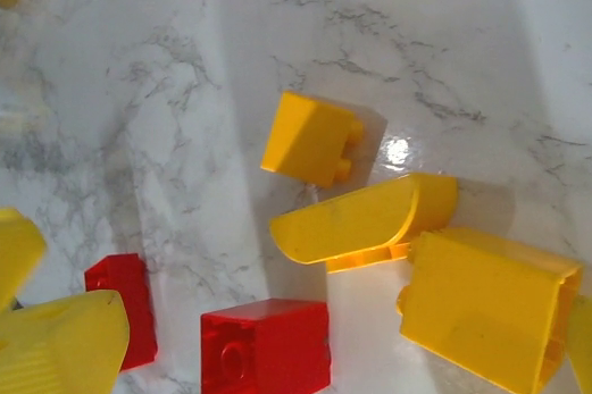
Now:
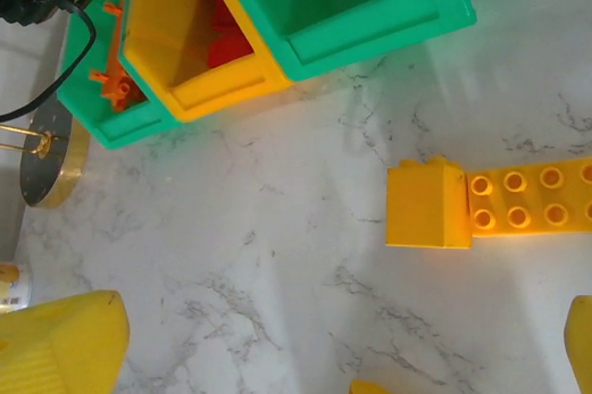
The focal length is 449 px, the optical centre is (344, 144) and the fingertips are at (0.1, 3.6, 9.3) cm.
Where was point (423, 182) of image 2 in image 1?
out of view
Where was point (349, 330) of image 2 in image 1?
[294, 48]
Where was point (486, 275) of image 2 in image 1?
out of view
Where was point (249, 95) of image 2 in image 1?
out of view
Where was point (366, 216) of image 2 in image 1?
out of view
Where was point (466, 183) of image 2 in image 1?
out of view
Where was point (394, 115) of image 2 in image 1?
out of view
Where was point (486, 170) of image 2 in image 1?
out of view
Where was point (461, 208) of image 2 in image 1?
out of view
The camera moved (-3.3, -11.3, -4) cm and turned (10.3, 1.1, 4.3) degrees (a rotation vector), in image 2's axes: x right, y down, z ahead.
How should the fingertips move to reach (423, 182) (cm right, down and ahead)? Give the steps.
Match in image 1: out of view, so can't triangulate
Depth ≈ 21.2 cm
Right of the camera = (x - centre x) * depth / focal length = (423 - 344) * 21.2 / 449 = 3.7 cm
Down from the camera = (y - centre y) * depth / focal length = (182 - 144) * 21.2 / 449 = 1.8 cm
Offset = (right, down, depth) - fingertips = (3.7, 1.8, 21.2) - (0.1, 3.6, 9.3) = (3.6, -1.8, 11.9) cm
Between the fingers? no
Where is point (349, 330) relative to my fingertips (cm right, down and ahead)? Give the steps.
Match in image 1: (294, 48)
Lens distortion: small
Corrected for the turn = (294, 48) rotated by (-10.3, -1.1, -4.3) degrees = (282, 134)
Disparity in y = 134 - 330 = -196 px
Pixels from centre = 134 - 144 = -10 px
Depth = (focal length * move down - pixels from centre * move ahead) / disparity = (449 * (-11.3) - (-10) * (-4)) / (-196) = (-5073.7 - 40) / (-196) = -5113.7 / (-196) = 26.1 cm
Right of the camera = (x - centre x) * depth / focal length = (349 - 344) * 26.1 / 449 = 0.3 cm
Down from the camera = (y - centre y) * depth / focal length = (330 - 144) * 26.1 / 449 = 10.8 cm
Offset = (right, down, depth) - fingertips = (0.3, 10.8, 26.1) - (0.1, 3.6, 9.3) = (0.2, 7.2, 16.8) cm
Between the fingers? no
